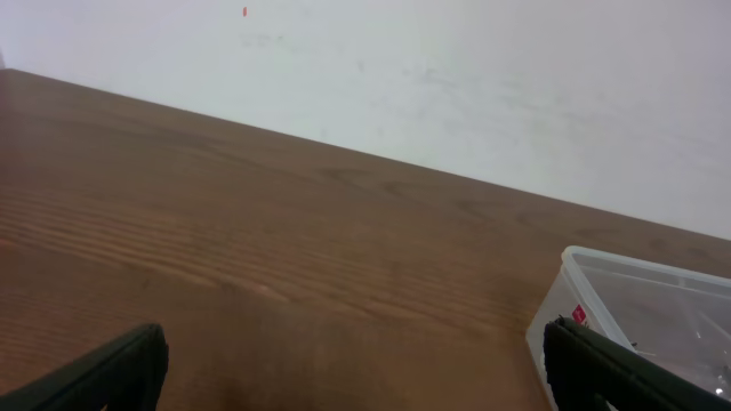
Determine if the end effector, advanced 9.2 cm along its pointing direction, would still be short of the container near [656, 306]. Yes
Which way to the container from the tool tip, left or right? The lateral correction needed for the container is to the right.
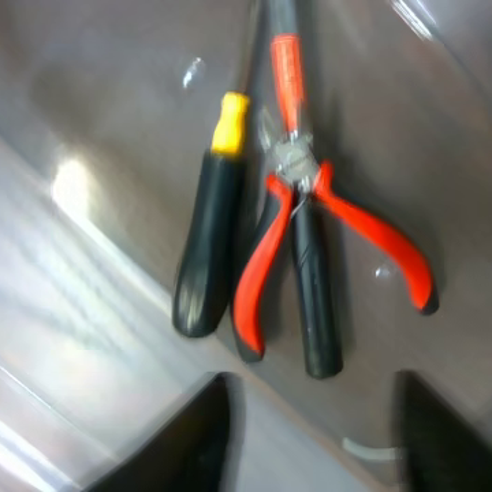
Determine if the end effector, advanced 13 cm along its pointing direction, would still be short of the screwdriver. No
Which way to the screwdriver from the tool tip, left or right? The lateral correction needed for the screwdriver is to the left.
